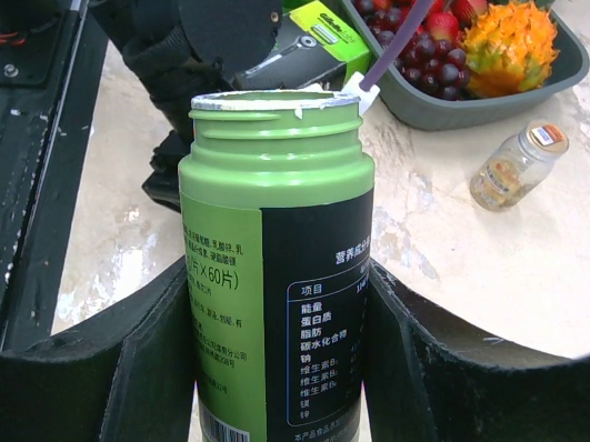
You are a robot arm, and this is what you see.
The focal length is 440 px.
Which is closer to the camera if you compare the point at x=88, y=219 and the point at x=188, y=179? Reply in plain English. The point at x=188, y=179 is nearer the lens.
I want to know how far the point at x=425, y=317 is from the camera. Reply in plain English. Approximately 93 mm.
What's the z-distance of the point at x=521, y=172 from the camera? Reply in plain English. Roughly 402 mm from the viewpoint.
From the camera, how far is the point at x=492, y=133? Reply in plain English. The depth is 511 mm.
What's the camera's distance to the point at x=216, y=161? Reply in plain English. Somewhere near 93 mm.
Would you say the point at x=399, y=325 sits under 60 mm away from the camera? (yes/no) no
